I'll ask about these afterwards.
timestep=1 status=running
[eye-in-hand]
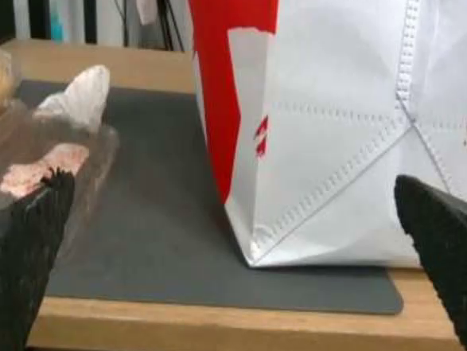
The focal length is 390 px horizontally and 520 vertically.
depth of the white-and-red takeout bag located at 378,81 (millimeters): 276
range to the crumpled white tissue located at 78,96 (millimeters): 485
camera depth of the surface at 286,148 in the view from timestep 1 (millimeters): 285
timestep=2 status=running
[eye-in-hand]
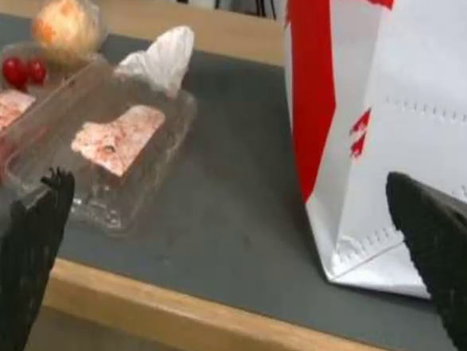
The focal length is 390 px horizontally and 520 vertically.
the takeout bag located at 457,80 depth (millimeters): 219
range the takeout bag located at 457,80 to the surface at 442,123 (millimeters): 19
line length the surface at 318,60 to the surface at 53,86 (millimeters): 301
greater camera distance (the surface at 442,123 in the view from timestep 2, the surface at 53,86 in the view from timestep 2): surface at 53,86 in the view from timestep 2
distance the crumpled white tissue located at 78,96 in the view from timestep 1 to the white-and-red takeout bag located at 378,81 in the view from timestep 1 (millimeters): 366
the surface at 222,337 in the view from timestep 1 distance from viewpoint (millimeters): 272
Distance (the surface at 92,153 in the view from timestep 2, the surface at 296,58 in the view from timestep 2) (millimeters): 170
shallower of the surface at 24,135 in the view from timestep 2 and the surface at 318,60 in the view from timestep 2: surface at 318,60 in the view from timestep 2
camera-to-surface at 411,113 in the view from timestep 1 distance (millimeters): 284
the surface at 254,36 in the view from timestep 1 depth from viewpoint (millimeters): 270
